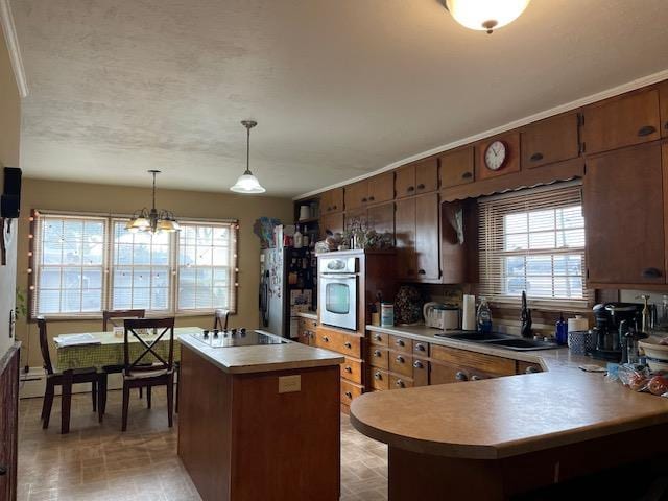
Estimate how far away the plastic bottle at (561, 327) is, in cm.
333.8
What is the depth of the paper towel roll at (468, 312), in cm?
403.5
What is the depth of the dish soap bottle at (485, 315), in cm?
396.7
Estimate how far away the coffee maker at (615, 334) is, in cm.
265.4
